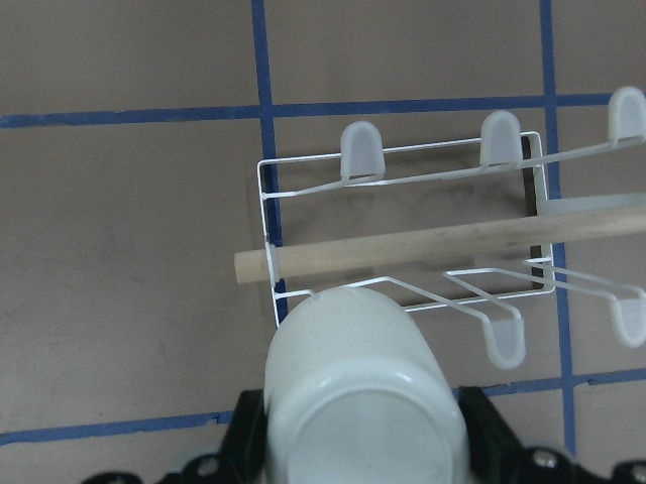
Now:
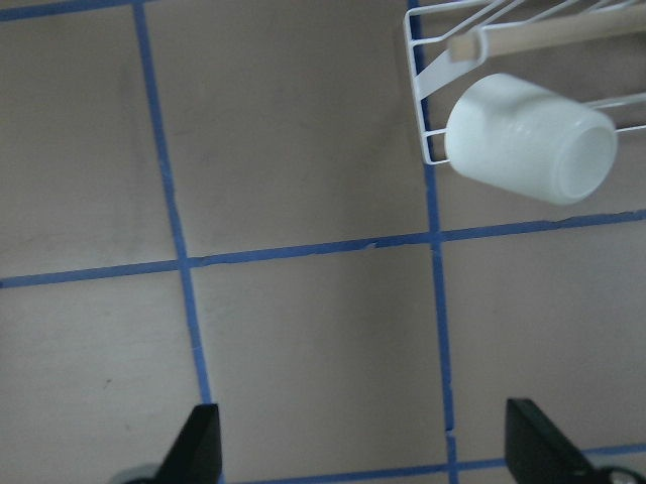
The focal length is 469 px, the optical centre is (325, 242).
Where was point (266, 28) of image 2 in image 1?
[97, 168]
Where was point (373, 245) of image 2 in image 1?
[215, 421]
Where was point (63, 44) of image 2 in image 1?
out of view
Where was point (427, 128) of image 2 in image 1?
[278, 290]
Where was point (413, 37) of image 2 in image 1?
[265, 191]
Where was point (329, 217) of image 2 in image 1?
[162, 386]
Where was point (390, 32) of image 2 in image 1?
[241, 181]
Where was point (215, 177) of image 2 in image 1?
[22, 336]
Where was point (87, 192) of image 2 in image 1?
out of view
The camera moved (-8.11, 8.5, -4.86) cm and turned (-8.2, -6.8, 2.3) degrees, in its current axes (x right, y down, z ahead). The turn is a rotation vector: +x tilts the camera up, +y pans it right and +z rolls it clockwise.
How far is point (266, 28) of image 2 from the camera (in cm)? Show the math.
Match in image 1: (97, 168)
Lens distortion: small
Corrected for the turn = (97, 168) rotated by (8.2, 6.8, -2.3) degrees = (153, 111)
Shift in x = 153 - 266 = -113 px
Pixels from centre = 153 - 325 = -172 px
Depth = (focal length · move right - pixels from centre · move ahead) / shift = (469 · (-8.11) - (-172) · (-4.86)) / (-113) = (-3803.59 - 835.92) / (-113) = -4639.51 / (-113) = 41.1 cm
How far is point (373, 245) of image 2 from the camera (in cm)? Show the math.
Match in image 1: (215, 421)
Lens distortion: small
Corrected for the turn = (215, 421) rotated by (8.2, 6.8, -2.3) degrees = (281, 348)
Shift in y = 348 - 245 = 103 px
Pixels from centre = 348 - 242 = 106 px
Depth = (focal length · move down - pixels from centre · move ahead) / shift = (469 · 8.5 - 106 · (-4.86)) / 103 = (3986.5 - (-515.16)) / 103 = 4501.66 / 103 = 43.7 cm
